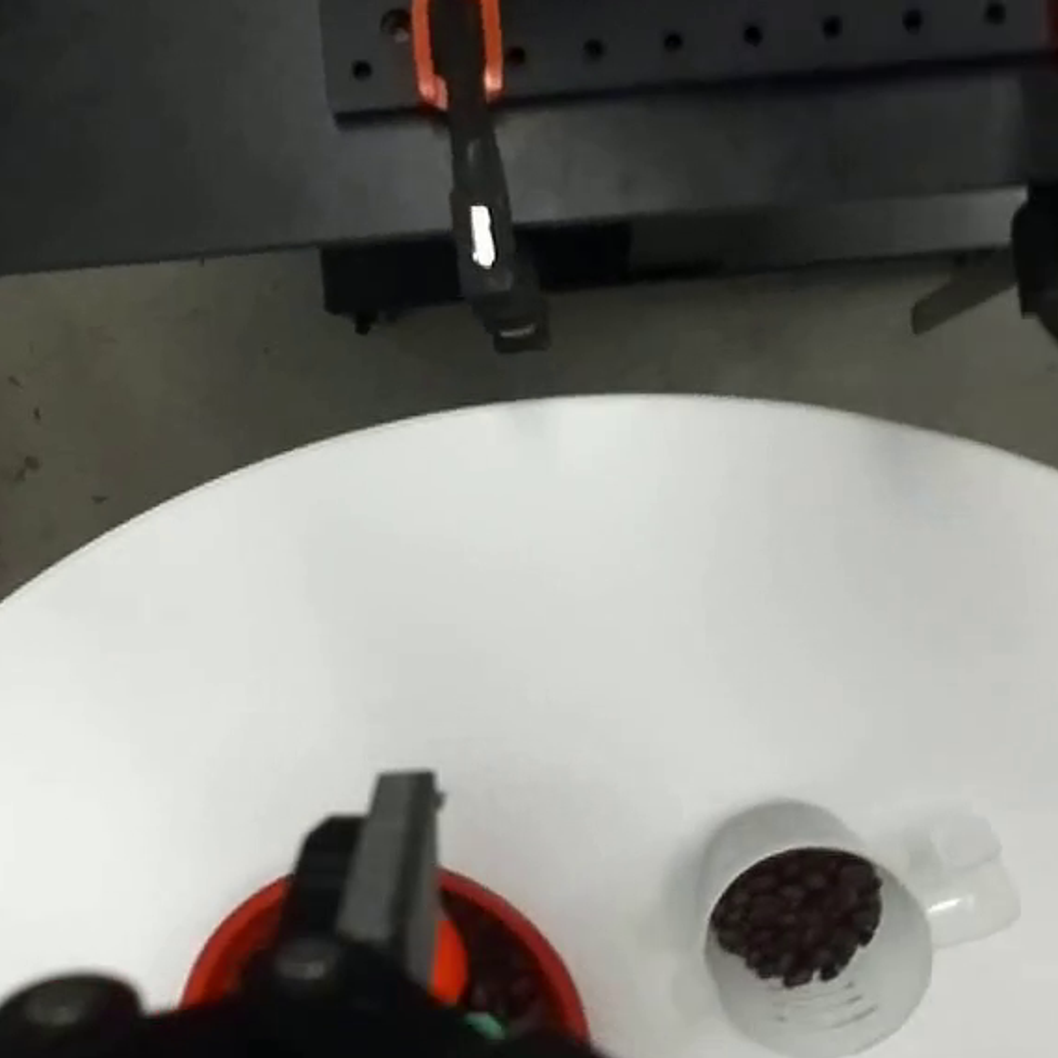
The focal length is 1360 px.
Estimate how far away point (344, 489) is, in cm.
56.6
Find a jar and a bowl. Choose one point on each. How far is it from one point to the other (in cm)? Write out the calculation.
Jar: at (823, 1012), depth: about 58.4 cm
Bowl: at (555, 966), depth: about 54.5 cm
Difference across the image: about 11.8 cm
Depth difference = 58.4 - 54.5 = 3.9 cm
Total distance = sqrt(difference across the image^2 + depth difference^2) = sqrt(11.8^2 + 3.9^2) = 12.4 cm
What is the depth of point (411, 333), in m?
1.43
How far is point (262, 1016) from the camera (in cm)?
11.2
